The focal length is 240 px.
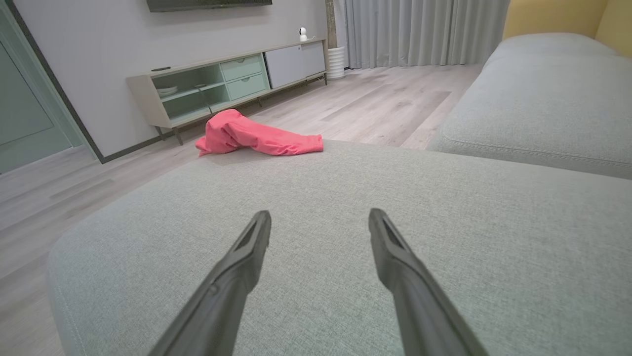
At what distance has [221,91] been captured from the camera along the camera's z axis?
2004 mm

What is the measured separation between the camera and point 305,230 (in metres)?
0.257

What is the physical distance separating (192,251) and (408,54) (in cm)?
387.9

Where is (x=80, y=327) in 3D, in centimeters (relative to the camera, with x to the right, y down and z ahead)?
(-23.7, 12.9, 23.1)

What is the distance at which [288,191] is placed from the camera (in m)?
0.327

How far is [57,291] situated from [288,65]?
8.410ft

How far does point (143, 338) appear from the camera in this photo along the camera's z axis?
0.202 meters

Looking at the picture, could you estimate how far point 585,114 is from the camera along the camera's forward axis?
44.4 centimetres

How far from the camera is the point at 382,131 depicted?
147.9cm

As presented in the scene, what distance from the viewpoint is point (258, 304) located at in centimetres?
20.1

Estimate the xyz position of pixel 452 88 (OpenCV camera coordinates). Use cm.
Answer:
(117.1, -94.9, 206.7)

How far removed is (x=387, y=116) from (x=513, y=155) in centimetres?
136.3

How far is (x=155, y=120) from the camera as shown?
1783mm

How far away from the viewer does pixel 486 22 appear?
2.630 metres

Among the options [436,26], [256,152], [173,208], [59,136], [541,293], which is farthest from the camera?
[436,26]

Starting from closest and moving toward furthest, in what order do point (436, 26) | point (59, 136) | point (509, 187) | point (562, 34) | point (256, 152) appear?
1. point (509, 187)
2. point (256, 152)
3. point (562, 34)
4. point (59, 136)
5. point (436, 26)

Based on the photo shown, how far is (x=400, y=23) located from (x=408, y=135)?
8.802 feet

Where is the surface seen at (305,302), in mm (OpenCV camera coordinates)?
(-8, 83, 193)

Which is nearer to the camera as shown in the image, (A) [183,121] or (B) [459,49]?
(A) [183,121]

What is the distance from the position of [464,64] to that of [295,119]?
2.451 m

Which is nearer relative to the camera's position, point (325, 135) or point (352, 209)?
point (352, 209)

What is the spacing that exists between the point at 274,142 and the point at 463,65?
3416 millimetres

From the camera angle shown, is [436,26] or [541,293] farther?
[436,26]
